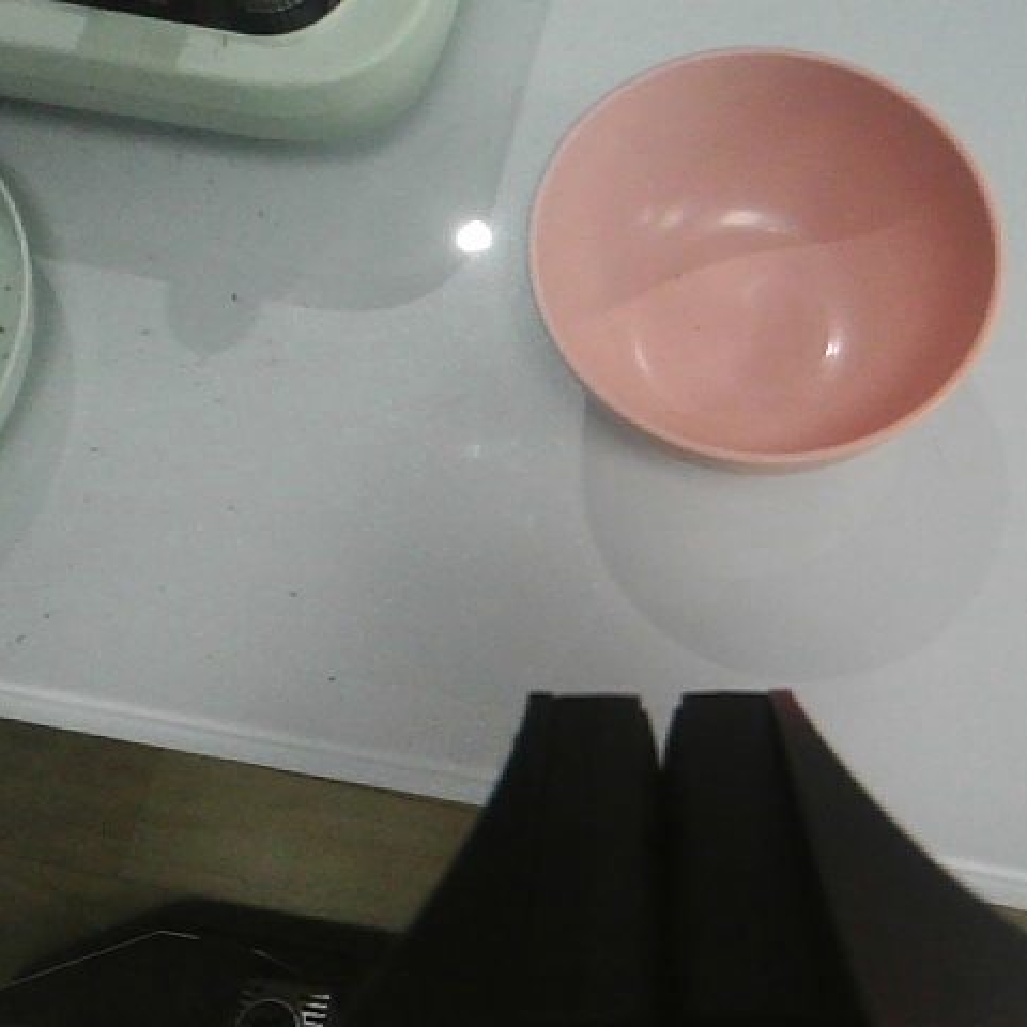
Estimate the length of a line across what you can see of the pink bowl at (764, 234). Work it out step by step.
Actual size ~ 13.5 cm
Opposite edges: (531, 256), (995, 256)
Size in pixels = 995 - 531 = 464 px
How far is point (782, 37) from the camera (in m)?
0.399
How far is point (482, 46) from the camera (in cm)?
39.3
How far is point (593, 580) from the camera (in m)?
0.328
